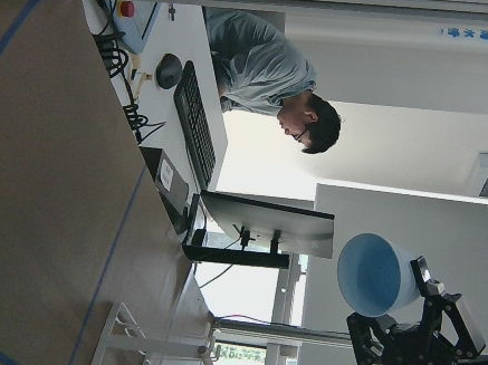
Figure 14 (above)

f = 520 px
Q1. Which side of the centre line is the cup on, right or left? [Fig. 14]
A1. Right

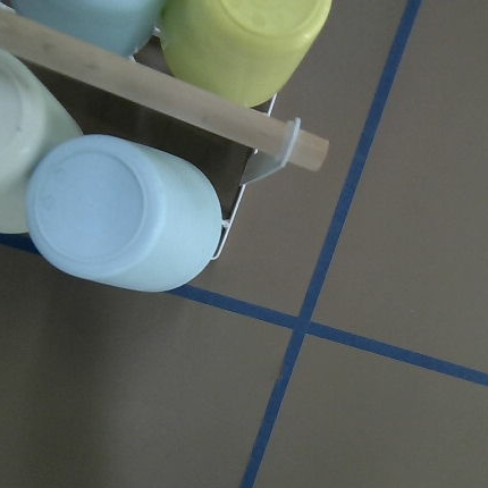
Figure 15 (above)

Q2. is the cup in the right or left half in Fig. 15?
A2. Left

